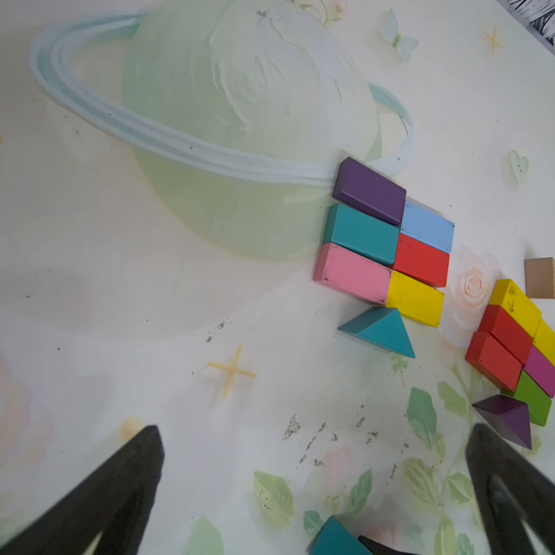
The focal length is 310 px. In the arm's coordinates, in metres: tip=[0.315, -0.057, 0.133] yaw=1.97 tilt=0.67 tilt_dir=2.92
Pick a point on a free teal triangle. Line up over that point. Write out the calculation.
Free teal triangle: pixel (379, 326)
Spot straight below the gripper: (240, 360)
Offset right in the image ≈ 0.095 m
Offset up in the image ≈ 0.020 m
Image right, in the arm's axes = (cos(yaw), sin(yaw)) = (cos(1.97), sin(1.97)) = (-0.389, 0.921)
Image up, in the arm's axes = (-sin(yaw), cos(yaw)) = (-0.921, -0.389)
Move = offset right × image right + offset up × image up = 0.095 × (-0.389, 0.921) + 0.020 × (-0.921, -0.389) = (-0.055, 0.080) m
Target = tip + move = (0.315, -0.057) + (-0.055, 0.080) = (0.260, 0.023) m
Distance to move = √((-0.055)² + 0.080²) = 0.097 m
Lined up to begin with (within 0.02 m)? 0.097 ≥ 0.02, so no
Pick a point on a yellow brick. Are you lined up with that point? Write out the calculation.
Yellow brick: pixel (413, 297)
Spot straight below the gripper: (240, 360)
Offset right in the image ≈ 0.141 m
Offset up in the image ≈ 0.038 m
Image right, in the arm's axes = (cos(yaw), sin(yaw)) = (cos(1.97), sin(1.97)) = (-0.389, 0.921)
Image up, in the arm's axes = (-sin(yaw), cos(yaw)) = (-0.921, -0.389)
Move = offset right × image right + offset up × image up = 0.141 × (-0.389, 0.921) + 0.038 × (-0.921, -0.389) = (-0.090, 0.115) m
Target = tip + move = (0.315, -0.057) + (-0.090, 0.115) = (0.225, 0.058) m
Distance to move = √((-0.090)² + 0.115²) = 0.146 m
Lined up (within 0.02 m)? 0.146 ≥ 0.02, so no
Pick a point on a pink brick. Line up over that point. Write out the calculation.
Pink brick: pixel (348, 272)
Spot straight below the gripper: (240, 360)
Offset right in the image ≈ 0.078 m
Offset up in the image ≈ 0.056 m
Image right, in the arm's axes = (cos(yaw), sin(yaw)) = (cos(1.97), sin(1.97)) = (-0.389, 0.921)
Image up, in the arm's axes = (-sin(yaw), cos(yaw)) = (-0.921, -0.389)
Move = offset right × image right + offset up × image up = 0.078 × (-0.389, 0.921) + 0.056 × (-0.921, -0.389) = (-0.082, 0.050) m
Target = tip + move = (0.315, -0.057) + (-0.082, 0.050) = (0.233, -0.007) m
Distance to move = √((-0.082)² + 0.050²) = 0.096 m
Lined up to begin with (within 0.02 m)? 0.096 ≥ 0.02, so no
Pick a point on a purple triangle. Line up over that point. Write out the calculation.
Purple triangle: pixel (505, 413)
Spot straight below the gripper: (240, 360)
Offset right in the image ≈ 0.234 m
Offset up in the image ≈ -0.061 m
Image right, in the arm's axes = (cos(yaw), sin(yaw)) = (cos(1.97), sin(1.97)) = (-0.389, 0.921)
Image up, in the arm's axes = (-sin(yaw), cos(yaw)) = (-0.921, -0.389)
Move = offset right × image right + offset up × image up = 0.234 × (-0.389, 0.921) + (-0.061) × (-0.921, -0.389) = (-0.035, 0.239) m
Target = tip + move = (0.315, -0.057) + (-0.035, 0.239) = (0.280, 0.182) m
Distance to move = √((-0.035)² + 0.239²) = 0.242 m
Lined up to begin with (within 0.02 m)? 0.242 ≥ 0.02, so no
